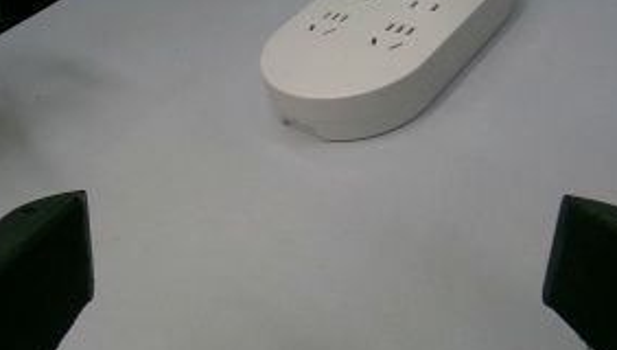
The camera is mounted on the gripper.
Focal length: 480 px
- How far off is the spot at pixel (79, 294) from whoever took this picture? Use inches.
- Approximately 3.3 inches
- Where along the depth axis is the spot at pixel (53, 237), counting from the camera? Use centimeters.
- Approximately 7.6 centimeters
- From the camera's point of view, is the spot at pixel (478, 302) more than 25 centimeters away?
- No
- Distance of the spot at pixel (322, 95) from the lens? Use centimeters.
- Approximately 23.4 centimeters
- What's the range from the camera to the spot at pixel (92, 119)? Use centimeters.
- Approximately 32.9 centimeters
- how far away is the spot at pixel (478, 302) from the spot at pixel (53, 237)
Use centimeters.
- Approximately 15.1 centimeters
